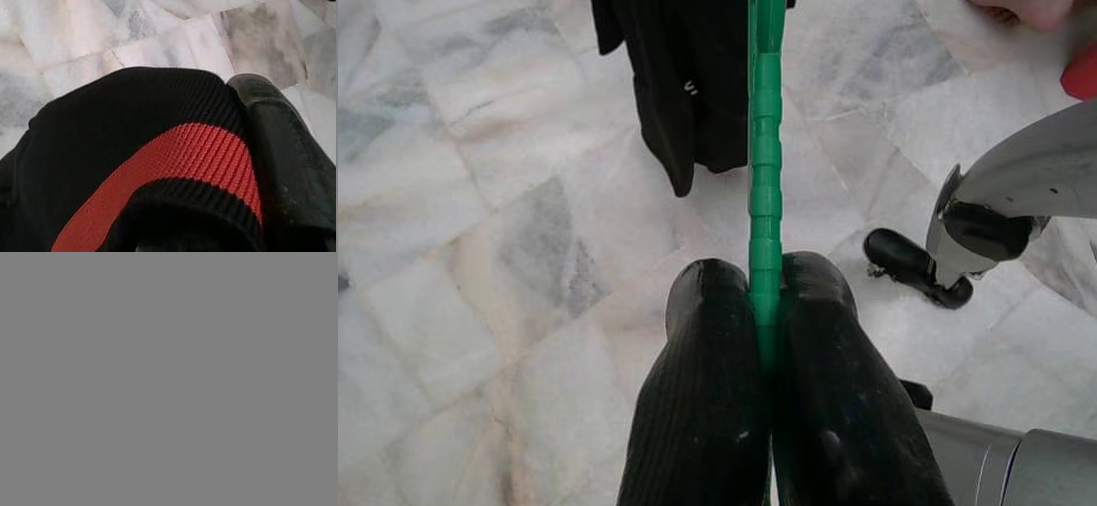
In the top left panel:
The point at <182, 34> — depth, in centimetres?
Estimated at 107.5 cm.
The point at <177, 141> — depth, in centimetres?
Estimated at 6.3 cm.
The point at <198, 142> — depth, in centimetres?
Estimated at 6.2 cm.
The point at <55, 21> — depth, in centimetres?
Estimated at 92.7 cm.
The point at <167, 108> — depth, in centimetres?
Estimated at 7.2 cm.
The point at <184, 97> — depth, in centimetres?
Estimated at 7.3 cm.
